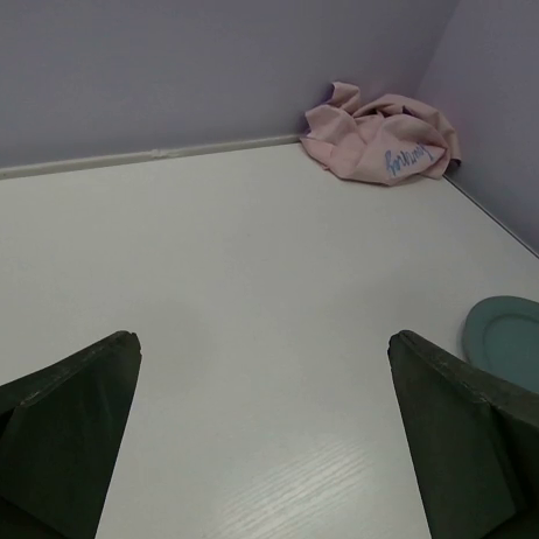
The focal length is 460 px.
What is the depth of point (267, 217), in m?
0.651
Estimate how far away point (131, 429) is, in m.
0.409
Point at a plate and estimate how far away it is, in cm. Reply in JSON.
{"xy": [518, 338], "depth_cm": 60.1}
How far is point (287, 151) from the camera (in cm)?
79.3
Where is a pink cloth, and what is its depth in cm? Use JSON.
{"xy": [391, 139], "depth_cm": 81.7}
